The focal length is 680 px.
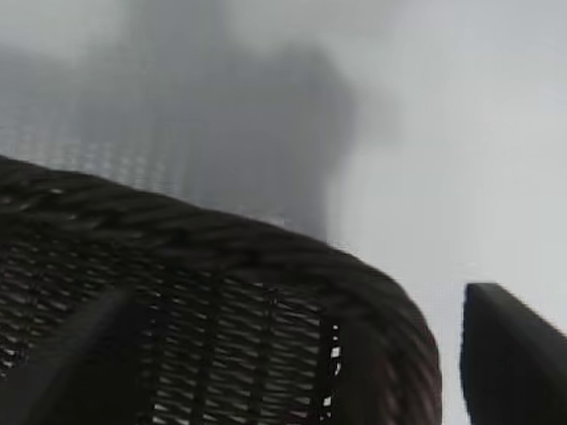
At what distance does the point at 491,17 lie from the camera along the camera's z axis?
30.1 centimetres

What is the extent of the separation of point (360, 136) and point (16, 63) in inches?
7.35

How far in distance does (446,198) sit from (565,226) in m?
0.050

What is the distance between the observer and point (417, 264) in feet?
1.002

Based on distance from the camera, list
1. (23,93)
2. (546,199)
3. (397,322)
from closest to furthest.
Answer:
(397,322) → (546,199) → (23,93)

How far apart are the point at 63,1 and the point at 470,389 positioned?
31.1cm

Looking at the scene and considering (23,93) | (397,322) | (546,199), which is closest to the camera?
(397,322)

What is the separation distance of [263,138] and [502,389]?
232 mm

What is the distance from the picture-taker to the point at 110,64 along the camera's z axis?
0.345 meters

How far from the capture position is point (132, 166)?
1.111 ft

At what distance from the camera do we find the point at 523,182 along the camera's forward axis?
0.296 metres

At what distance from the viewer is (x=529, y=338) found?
98 mm

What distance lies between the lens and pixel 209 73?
0.333 m

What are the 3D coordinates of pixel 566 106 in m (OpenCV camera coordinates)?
(0.122, -0.046, 0.293)

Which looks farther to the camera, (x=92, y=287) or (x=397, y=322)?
(x=92, y=287)

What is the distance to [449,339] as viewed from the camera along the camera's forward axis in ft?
0.990

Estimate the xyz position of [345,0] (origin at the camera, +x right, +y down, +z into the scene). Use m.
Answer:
(0.030, -0.101, 0.317)

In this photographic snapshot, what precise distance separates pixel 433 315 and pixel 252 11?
0.167 metres

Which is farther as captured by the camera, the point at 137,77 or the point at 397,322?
the point at 137,77

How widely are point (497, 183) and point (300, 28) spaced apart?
0.117 metres

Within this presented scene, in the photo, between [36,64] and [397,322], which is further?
[36,64]

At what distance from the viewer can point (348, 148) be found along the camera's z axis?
315 millimetres

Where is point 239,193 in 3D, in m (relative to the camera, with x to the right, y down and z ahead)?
(-0.021, -0.009, 0.326)
